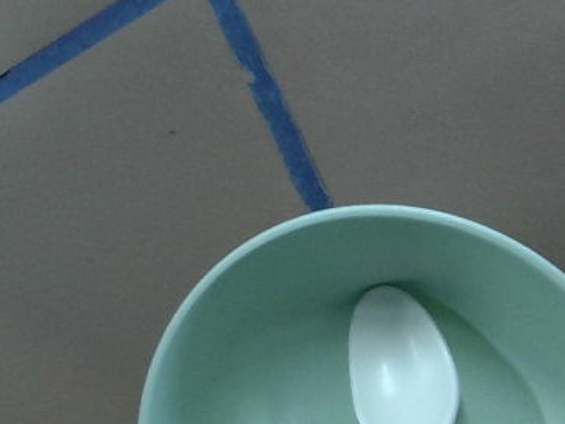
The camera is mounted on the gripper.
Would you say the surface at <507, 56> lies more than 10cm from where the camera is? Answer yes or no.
yes
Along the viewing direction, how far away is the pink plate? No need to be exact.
No pink plate in view, so I can't say.
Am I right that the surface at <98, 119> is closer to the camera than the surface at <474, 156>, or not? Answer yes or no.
no
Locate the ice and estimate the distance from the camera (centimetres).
I'd need a view that shows the ice, and this one doesn't.
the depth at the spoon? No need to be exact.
~22cm
